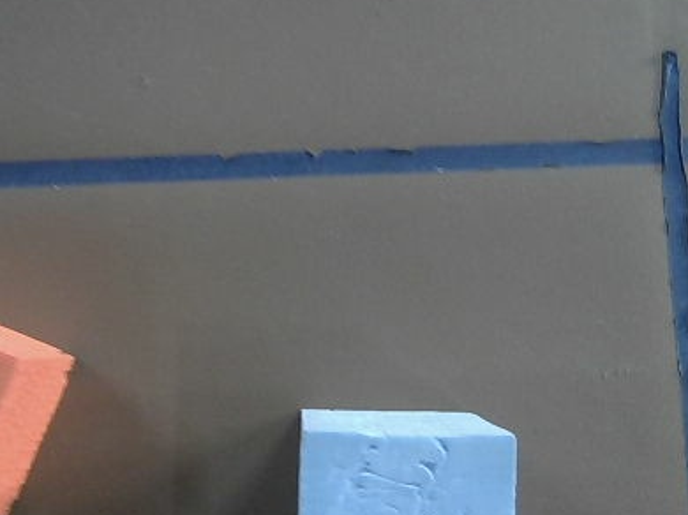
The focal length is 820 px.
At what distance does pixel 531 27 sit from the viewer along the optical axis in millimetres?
308

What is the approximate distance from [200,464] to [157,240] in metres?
0.080

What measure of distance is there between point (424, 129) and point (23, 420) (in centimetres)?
16.9

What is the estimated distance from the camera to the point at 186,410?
11.29 inches

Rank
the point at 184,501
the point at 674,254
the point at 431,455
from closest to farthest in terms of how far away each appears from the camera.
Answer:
1. the point at 431,455
2. the point at 184,501
3. the point at 674,254

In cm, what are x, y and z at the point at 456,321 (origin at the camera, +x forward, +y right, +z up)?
(29.7, 4.0, -2.3)

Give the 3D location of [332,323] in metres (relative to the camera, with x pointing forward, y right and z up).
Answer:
(0.293, -0.004, -0.024)

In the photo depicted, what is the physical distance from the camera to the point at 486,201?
30.1 cm

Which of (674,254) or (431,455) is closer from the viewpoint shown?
(431,455)

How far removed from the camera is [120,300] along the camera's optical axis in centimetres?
28.8

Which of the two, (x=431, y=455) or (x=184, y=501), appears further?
(x=184, y=501)

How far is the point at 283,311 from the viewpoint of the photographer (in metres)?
0.292

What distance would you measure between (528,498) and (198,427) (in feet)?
0.392

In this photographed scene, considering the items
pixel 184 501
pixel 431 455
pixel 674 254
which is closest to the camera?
pixel 431 455

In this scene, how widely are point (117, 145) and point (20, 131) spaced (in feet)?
0.114

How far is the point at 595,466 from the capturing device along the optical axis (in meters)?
0.295

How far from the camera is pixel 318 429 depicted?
0.233 metres

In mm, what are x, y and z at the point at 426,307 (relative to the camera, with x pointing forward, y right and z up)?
(296, 29, -18)

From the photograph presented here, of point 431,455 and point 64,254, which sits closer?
point 431,455

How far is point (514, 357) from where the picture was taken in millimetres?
297

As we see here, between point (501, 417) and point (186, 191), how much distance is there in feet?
0.456

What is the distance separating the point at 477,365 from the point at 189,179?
0.404 feet

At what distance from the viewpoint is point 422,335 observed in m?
0.295
